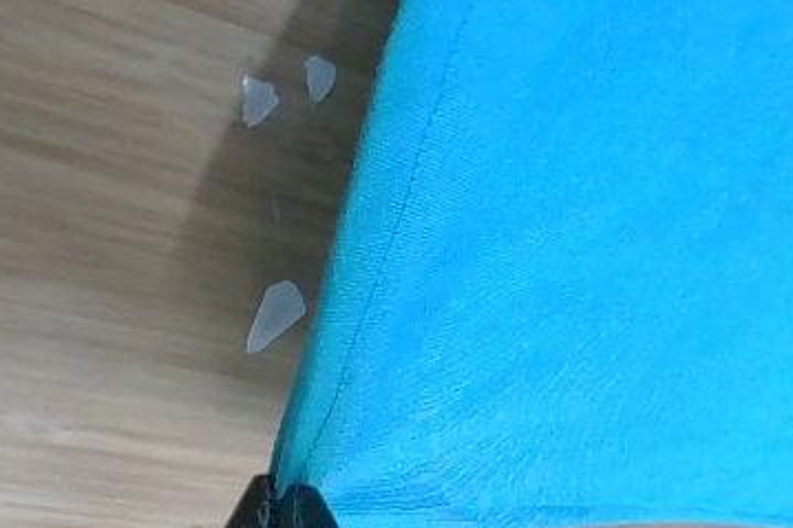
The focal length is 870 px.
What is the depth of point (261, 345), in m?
0.168
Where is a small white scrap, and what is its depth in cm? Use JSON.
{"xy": [283, 303], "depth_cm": 16.3}
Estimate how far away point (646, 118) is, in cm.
15.4
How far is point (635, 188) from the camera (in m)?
0.163
